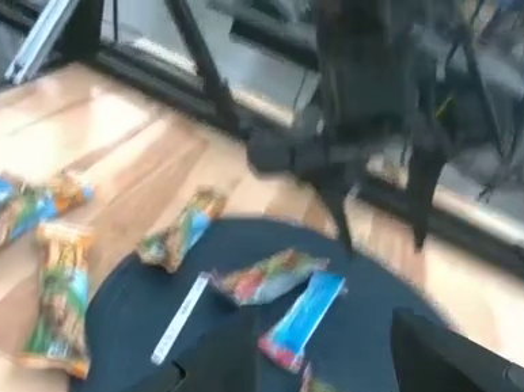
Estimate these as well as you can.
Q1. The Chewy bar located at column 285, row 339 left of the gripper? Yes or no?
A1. yes

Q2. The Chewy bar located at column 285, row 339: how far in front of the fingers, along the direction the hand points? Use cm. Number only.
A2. 21.5

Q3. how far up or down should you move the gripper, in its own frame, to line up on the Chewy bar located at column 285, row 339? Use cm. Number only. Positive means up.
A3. -14.1

